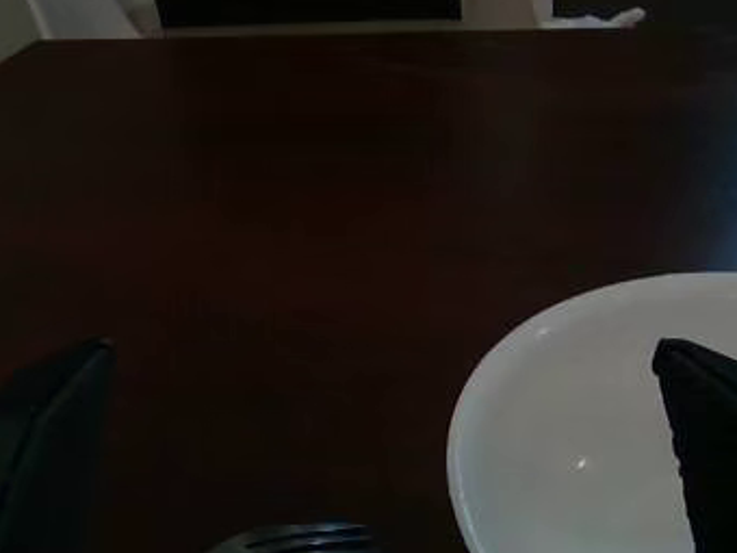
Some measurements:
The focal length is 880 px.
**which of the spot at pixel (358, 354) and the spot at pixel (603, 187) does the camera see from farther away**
the spot at pixel (603, 187)

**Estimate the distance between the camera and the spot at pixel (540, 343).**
25.2 centimetres

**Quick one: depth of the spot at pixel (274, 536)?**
23.9 centimetres

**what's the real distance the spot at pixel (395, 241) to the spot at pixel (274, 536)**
17.5 centimetres

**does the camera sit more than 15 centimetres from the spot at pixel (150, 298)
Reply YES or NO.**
YES

